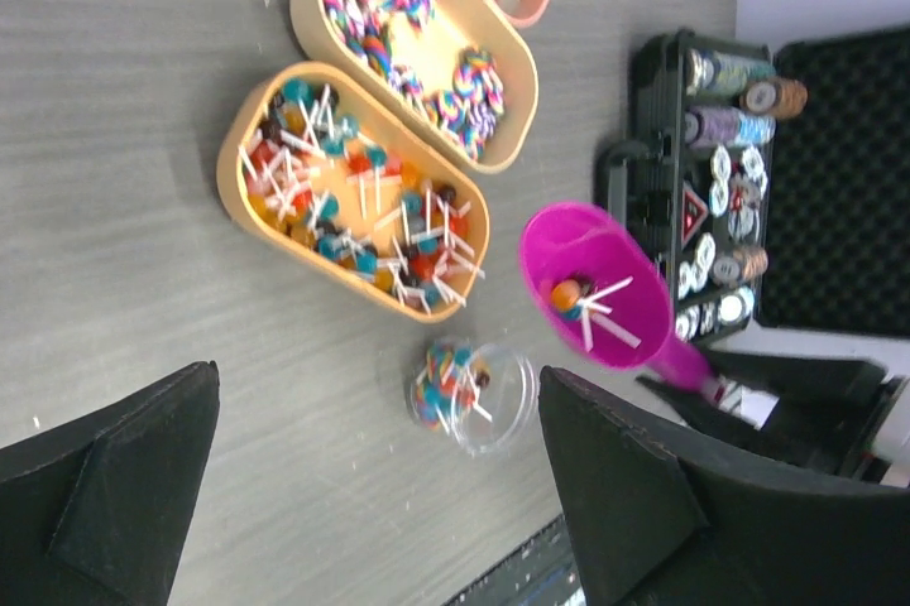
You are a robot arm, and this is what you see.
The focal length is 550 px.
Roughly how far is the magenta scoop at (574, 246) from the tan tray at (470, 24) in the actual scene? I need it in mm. 212
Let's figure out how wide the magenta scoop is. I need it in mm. 58
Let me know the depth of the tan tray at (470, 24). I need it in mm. 392
